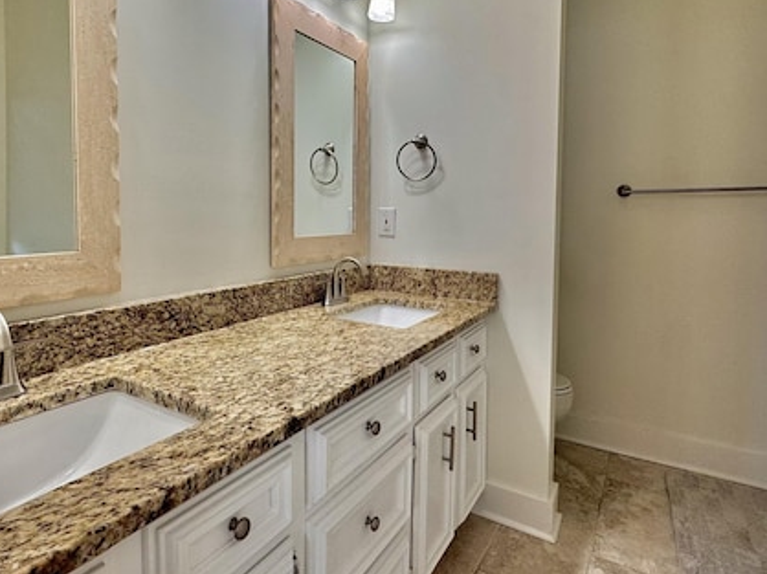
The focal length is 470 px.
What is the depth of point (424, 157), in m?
1.864
